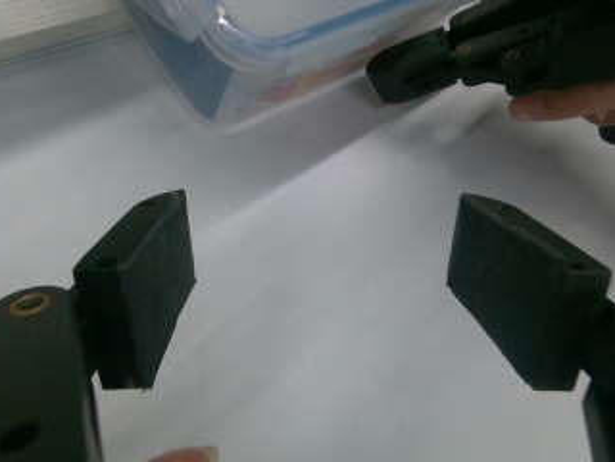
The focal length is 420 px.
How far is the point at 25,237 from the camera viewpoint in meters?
0.153

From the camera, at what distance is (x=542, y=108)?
0.203 m

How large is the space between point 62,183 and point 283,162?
0.098 meters

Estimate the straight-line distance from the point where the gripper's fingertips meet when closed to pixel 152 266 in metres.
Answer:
0.047

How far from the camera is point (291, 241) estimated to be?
7.32 inches

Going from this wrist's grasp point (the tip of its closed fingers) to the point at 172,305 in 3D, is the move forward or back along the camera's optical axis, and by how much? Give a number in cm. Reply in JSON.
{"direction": "back", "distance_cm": 1.8}

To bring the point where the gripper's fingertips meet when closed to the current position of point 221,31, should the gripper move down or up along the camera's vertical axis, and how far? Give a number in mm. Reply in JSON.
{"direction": "up", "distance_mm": 69}

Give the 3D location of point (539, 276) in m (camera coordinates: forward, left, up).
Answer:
(0.081, -0.044, -0.009)

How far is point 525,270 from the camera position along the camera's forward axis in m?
0.084

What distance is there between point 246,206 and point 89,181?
0.219ft

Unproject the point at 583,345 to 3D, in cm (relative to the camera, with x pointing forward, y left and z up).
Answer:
(7.9, -5.1, -2.1)

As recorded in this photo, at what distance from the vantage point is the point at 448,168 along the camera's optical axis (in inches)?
9.41

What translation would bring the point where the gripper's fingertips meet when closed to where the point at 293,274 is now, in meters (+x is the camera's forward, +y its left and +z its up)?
(0.067, 0.013, -0.016)

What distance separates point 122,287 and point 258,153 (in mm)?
142

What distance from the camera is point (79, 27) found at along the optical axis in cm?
19.9

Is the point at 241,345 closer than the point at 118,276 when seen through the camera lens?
No

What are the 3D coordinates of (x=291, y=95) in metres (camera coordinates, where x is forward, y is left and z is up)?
(0.211, 0.008, 0.069)

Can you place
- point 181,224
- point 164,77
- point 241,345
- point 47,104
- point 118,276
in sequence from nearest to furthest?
point 118,276, point 181,224, point 241,345, point 47,104, point 164,77

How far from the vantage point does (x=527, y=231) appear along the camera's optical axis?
8.6cm

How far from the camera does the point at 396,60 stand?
211 millimetres

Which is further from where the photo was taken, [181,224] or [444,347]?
[444,347]

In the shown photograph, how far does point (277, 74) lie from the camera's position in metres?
0.156

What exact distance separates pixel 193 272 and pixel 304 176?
0.104m

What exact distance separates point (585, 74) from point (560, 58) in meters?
0.013

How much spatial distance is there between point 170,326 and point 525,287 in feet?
0.247

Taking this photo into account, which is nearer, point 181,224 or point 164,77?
point 181,224

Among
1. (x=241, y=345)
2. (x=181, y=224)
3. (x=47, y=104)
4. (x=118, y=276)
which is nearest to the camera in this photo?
(x=118, y=276)
